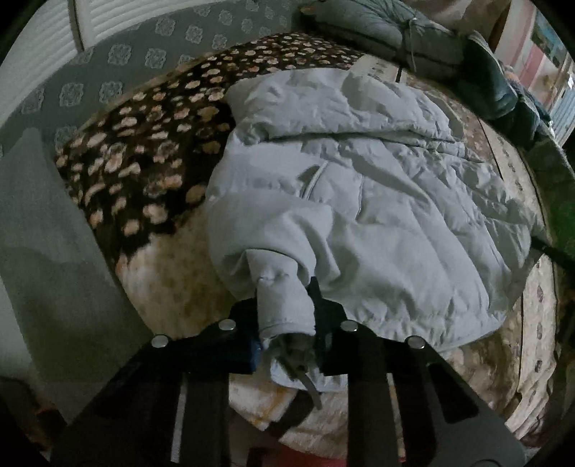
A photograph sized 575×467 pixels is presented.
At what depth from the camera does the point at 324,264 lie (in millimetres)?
132

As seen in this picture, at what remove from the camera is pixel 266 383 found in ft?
0.432

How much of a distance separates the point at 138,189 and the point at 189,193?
8.0 centimetres

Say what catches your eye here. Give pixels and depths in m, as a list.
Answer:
- dark floral blanket (143, 151): 0.319 m
- pale grey-blue padded jacket (377, 187): 0.233 m

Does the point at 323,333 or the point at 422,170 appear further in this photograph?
the point at 422,170

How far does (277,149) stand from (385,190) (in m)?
0.136

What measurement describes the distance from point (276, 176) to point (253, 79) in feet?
0.874

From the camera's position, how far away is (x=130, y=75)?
0.397 meters

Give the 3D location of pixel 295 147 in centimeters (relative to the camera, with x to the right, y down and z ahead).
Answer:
(1.2, -11.5, 29.7)

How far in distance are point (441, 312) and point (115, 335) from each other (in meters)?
0.279

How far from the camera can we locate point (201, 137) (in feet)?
1.201

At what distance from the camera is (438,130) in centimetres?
32.7

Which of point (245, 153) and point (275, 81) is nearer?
point (245, 153)

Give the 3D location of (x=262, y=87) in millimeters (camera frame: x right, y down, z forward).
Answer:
(-42, -235, 310)

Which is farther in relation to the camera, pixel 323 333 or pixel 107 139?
pixel 107 139

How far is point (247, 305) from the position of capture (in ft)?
0.300

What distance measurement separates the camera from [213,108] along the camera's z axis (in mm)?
423

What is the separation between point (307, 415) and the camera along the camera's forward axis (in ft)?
0.396
